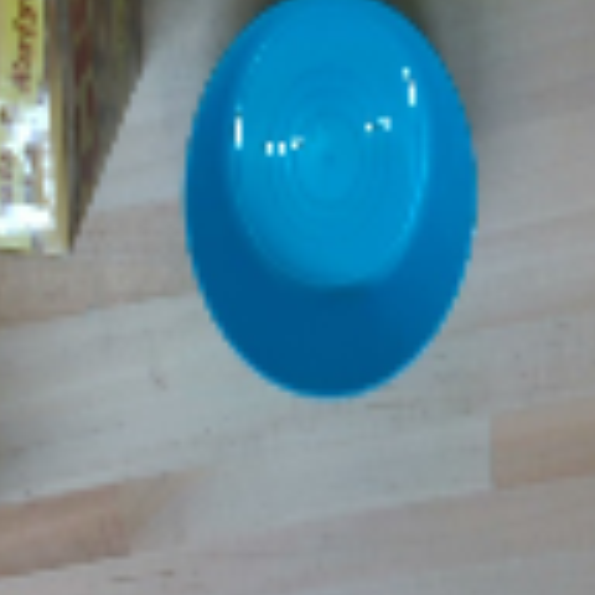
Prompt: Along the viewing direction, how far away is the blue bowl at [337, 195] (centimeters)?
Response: 38.5cm, roughly.

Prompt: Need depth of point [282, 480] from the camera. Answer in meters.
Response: 0.426m from the camera.

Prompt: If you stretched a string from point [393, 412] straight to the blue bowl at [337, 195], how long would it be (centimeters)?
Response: Close to 9.4cm.

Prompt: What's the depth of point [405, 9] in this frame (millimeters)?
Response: 352mm or so.

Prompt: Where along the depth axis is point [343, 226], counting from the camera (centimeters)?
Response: Roughly 38.8cm from the viewpoint.

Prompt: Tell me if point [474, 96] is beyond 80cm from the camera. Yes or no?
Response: no

